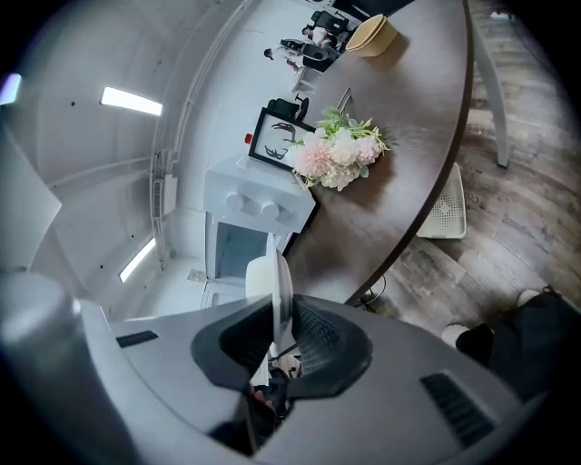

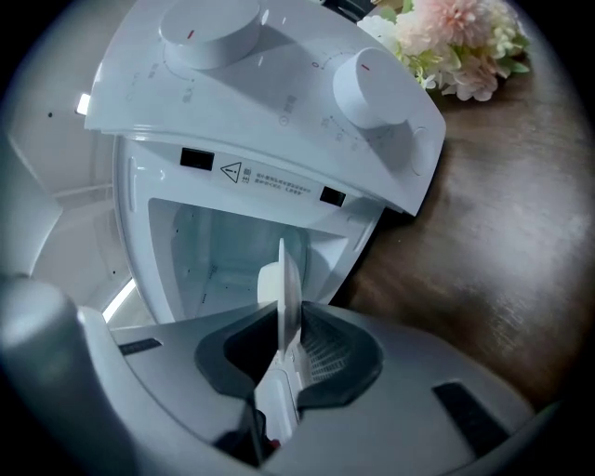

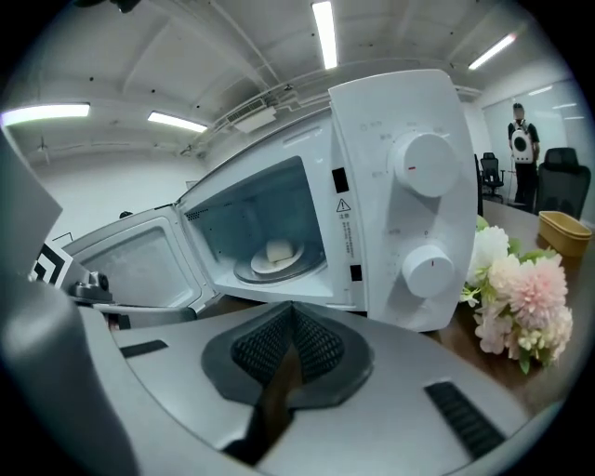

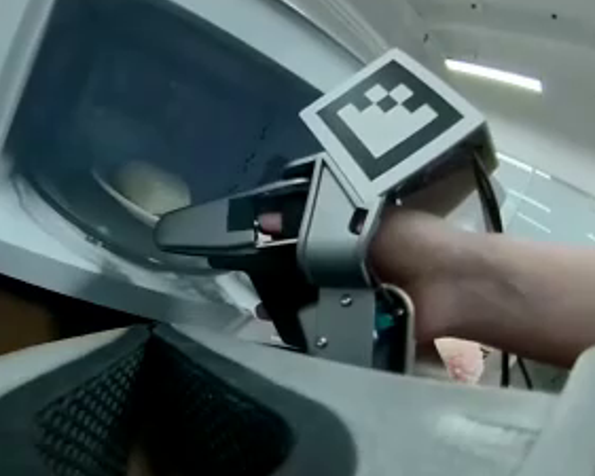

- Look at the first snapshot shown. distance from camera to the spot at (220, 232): 0.368 metres
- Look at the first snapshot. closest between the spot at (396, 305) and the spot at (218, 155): the spot at (396, 305)
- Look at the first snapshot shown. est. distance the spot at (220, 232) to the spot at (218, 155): 3.392 metres
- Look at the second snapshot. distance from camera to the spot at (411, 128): 0.064 metres
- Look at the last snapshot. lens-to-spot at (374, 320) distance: 0.158 metres
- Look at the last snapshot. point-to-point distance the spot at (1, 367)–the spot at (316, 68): 0.218 metres
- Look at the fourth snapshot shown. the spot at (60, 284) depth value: 0.178 metres
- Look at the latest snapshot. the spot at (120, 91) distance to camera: 0.344 metres
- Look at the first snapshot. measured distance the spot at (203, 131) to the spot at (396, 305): 4.200 metres
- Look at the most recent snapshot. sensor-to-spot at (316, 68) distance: 0.195 metres
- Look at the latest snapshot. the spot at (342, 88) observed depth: 0.166 metres
